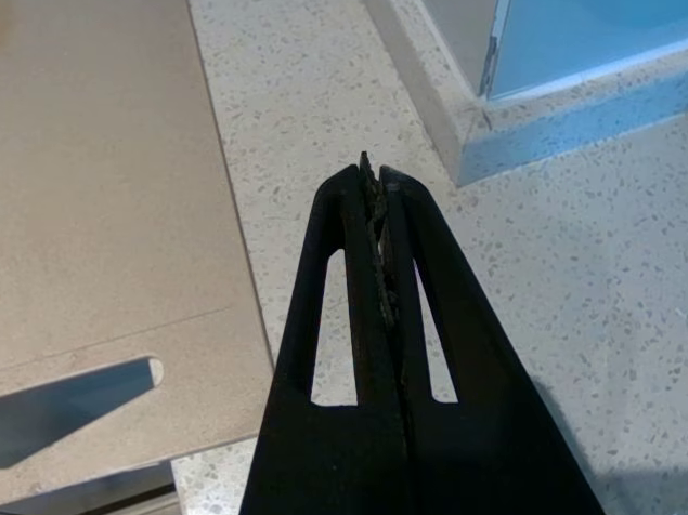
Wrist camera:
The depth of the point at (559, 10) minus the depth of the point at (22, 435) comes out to -44 millimeters.
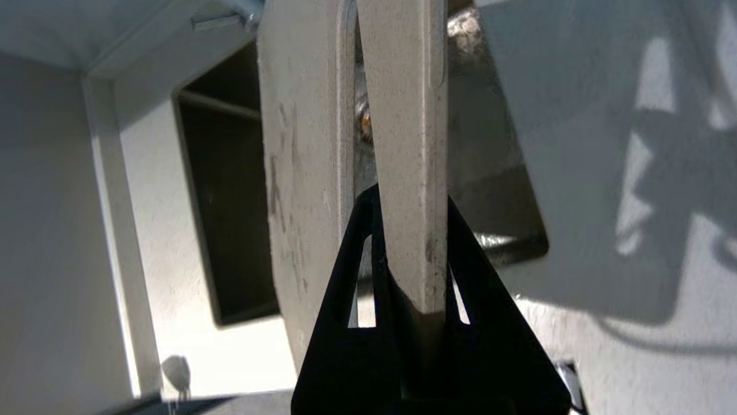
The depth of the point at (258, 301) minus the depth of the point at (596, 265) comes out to 335 millimeters.
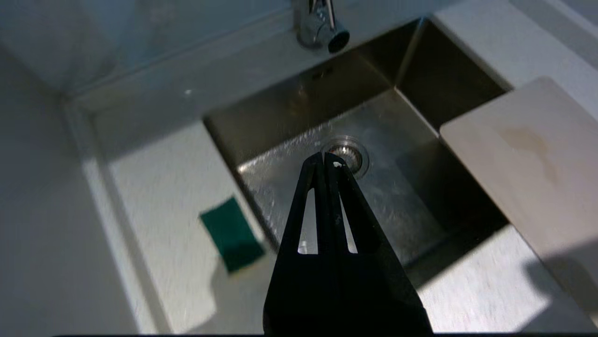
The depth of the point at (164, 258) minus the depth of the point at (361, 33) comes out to -200 millimeters.
